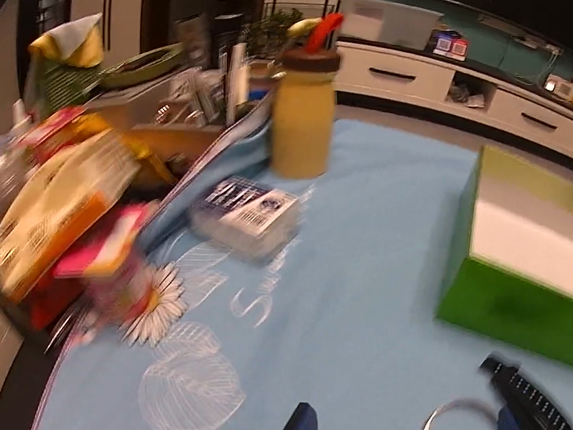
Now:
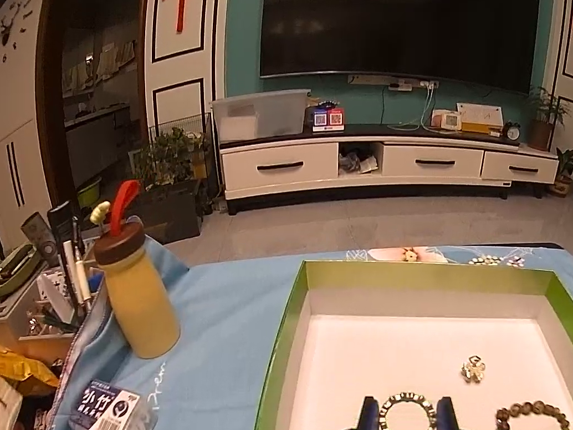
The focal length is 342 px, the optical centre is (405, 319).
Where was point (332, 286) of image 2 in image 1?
[497, 176]
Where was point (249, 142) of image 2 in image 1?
[369, 43]
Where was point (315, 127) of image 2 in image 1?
[436, 50]
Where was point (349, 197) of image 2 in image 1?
[447, 124]
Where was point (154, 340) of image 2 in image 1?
[304, 164]
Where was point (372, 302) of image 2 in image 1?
[521, 203]
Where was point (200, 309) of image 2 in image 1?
[348, 155]
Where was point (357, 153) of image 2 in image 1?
[468, 87]
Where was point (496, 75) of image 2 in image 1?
out of view
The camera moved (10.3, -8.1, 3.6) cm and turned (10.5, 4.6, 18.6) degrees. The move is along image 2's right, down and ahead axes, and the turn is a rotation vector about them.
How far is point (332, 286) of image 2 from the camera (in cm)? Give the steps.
Same point in image 1: (497, 176)
Lens distortion: too large to triangulate
Depth ≈ 34.9 cm
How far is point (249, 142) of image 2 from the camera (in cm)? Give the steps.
Same point in image 1: (369, 43)
Lens distortion: too large to triangulate
Depth ≈ 136.8 cm
